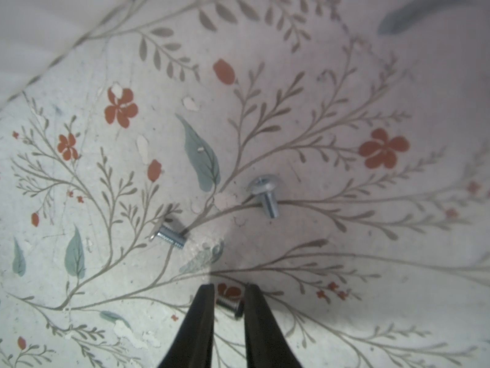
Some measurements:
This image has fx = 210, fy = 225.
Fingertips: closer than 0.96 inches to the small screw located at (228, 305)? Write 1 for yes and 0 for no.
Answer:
1
